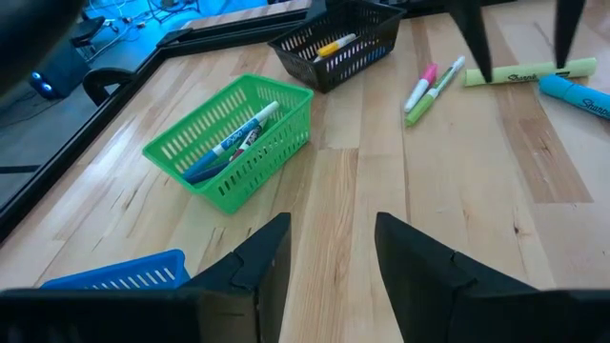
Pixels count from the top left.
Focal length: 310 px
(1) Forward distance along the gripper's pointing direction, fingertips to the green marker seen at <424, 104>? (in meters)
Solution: 0.237 m
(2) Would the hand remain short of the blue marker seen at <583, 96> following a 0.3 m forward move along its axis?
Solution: no
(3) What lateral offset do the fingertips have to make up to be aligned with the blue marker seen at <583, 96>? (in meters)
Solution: 0.240 m right
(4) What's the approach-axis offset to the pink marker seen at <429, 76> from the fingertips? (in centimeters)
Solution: 27.6 cm
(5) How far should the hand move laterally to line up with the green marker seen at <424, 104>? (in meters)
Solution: 0.114 m right
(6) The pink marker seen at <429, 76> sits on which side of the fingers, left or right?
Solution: right
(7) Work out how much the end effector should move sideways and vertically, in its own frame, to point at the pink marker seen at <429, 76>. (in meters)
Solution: 0.130 m right / 0.041 m up
